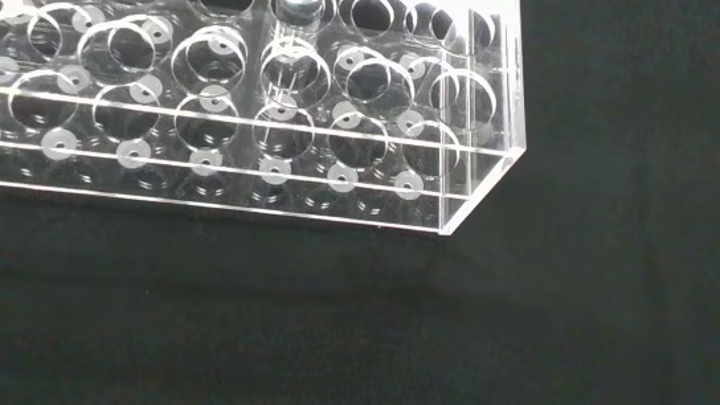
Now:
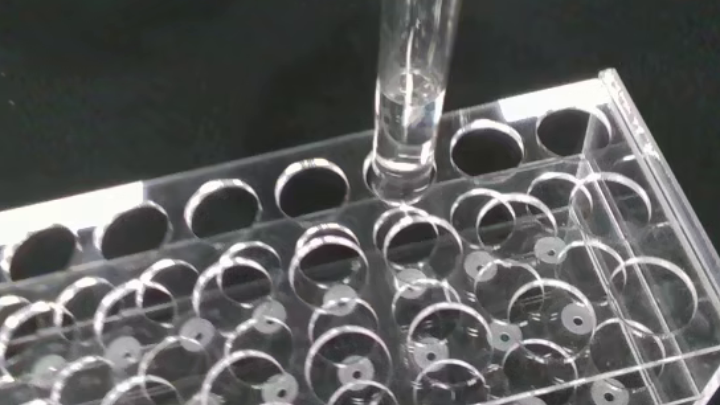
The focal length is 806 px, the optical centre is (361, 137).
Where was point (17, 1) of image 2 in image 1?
out of view
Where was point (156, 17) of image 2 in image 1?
out of view
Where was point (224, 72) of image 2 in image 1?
out of view
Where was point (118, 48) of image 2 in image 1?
out of view
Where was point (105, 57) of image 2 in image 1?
out of view
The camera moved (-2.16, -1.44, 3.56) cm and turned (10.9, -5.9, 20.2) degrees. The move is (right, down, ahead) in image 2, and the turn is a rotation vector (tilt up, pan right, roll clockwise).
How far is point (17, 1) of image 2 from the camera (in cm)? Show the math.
Same point in image 1: out of view, so can't triangulate
Depth by eye ≈ 37.5 cm
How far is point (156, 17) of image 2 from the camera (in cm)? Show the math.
Same point in image 1: out of view, so can't triangulate
Depth by eye ≈ 36.1 cm
